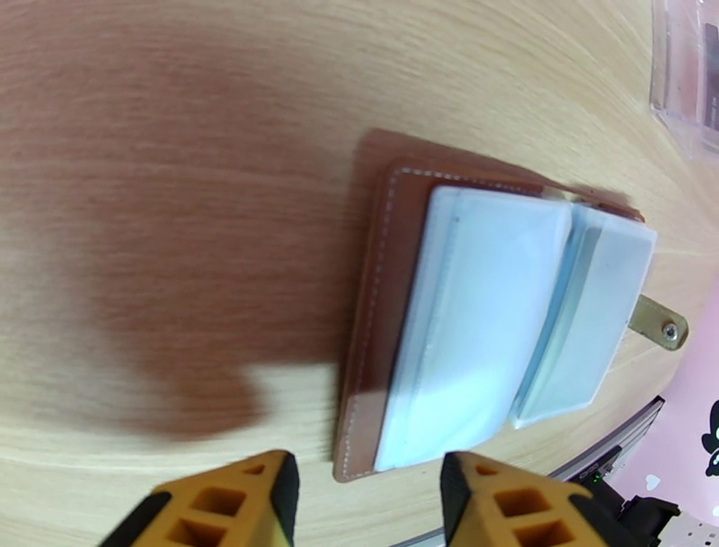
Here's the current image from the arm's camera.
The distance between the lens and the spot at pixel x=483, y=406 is 12.4 cm.
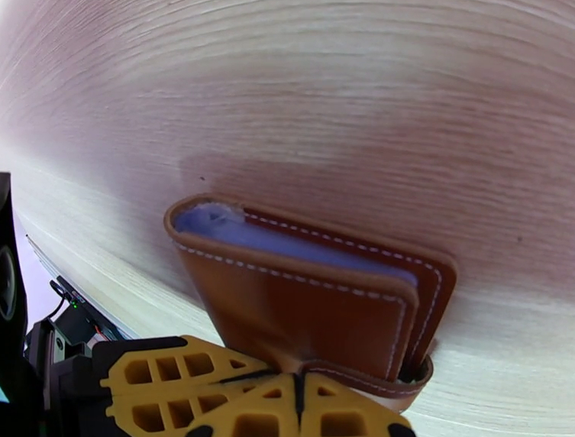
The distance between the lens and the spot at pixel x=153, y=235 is 13.1 cm.
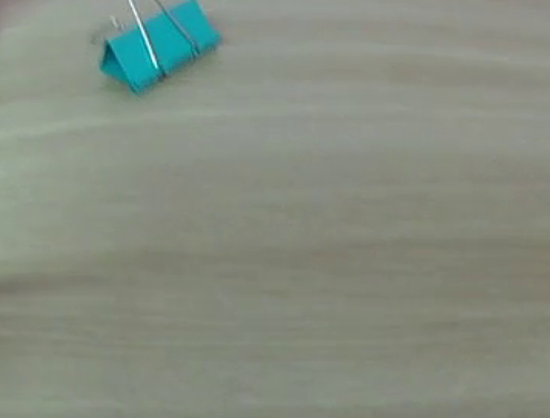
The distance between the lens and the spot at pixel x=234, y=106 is 26.8 cm.
